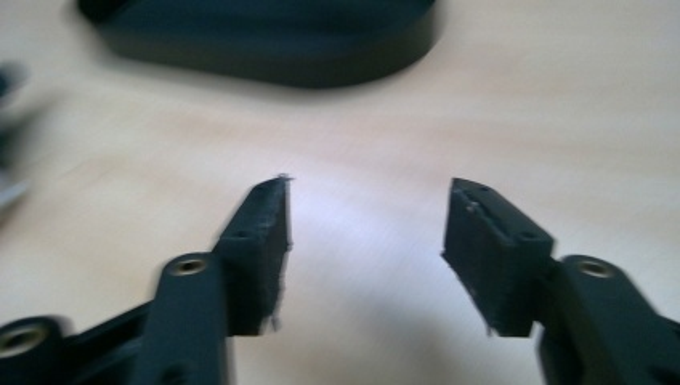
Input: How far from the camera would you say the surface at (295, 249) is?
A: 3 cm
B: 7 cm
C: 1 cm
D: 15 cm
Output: D
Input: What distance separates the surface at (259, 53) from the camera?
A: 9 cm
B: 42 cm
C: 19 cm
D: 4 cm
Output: C
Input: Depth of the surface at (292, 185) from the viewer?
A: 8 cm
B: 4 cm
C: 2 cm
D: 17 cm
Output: D
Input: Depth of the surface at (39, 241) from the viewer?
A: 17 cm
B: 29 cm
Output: A
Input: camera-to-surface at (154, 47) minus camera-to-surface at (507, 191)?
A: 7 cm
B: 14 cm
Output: A
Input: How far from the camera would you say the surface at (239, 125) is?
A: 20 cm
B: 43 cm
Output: A
